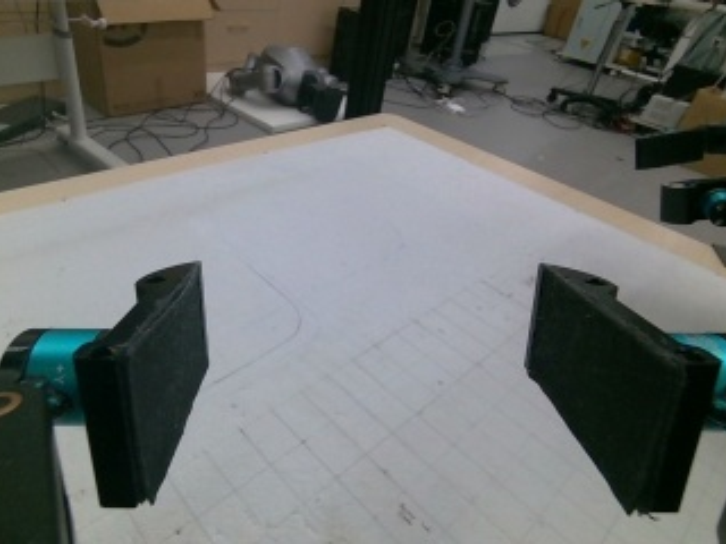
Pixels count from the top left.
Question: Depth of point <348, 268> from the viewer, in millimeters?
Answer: about 361 millimeters

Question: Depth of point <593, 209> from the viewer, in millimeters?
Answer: about 536 millimeters

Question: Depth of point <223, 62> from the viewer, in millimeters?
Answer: about 2766 millimeters

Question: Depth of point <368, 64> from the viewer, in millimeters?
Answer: about 1375 millimeters

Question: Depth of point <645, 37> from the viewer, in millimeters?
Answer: about 3699 millimeters

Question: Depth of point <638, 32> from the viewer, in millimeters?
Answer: about 3720 millimeters

